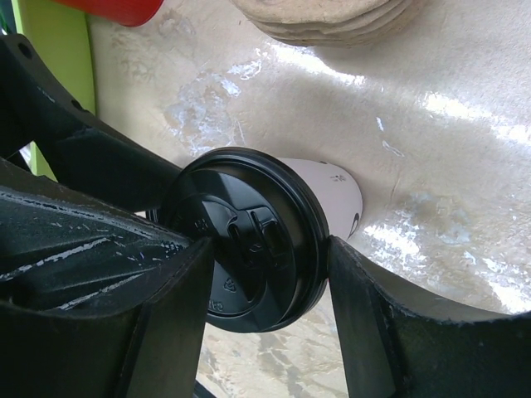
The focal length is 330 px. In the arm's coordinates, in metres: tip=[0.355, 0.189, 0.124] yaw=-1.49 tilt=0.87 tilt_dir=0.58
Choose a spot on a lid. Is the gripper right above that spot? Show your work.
Lid: at (249, 240)
Where the gripper would land: (269, 243)
Gap right in the picture ~ 0.000 m
Gap up in the picture ~ 0.005 m
Picture right, in the arm's axes = (cos(yaw), sin(yaw)) = (cos(-1.49), sin(-1.49)) = (0.081, -0.997)
Picture up, in the arm's axes = (-sin(yaw), cos(yaw)) = (0.997, 0.081)
Move = gap right * picture right + gap up * picture up = 0.000 * (0.081, -0.997) + 0.005 * (0.997, 0.081) = (0.005, 0.000) m
Target = tip + move = (0.355, 0.189) + (0.005, 0.000) = (0.360, 0.189) m
Length of the move = sqrt(0.005**2 + 0.000**2) = 0.005 m
Lined up (within 0.02 m)? 0.005 < 0.02, so yes
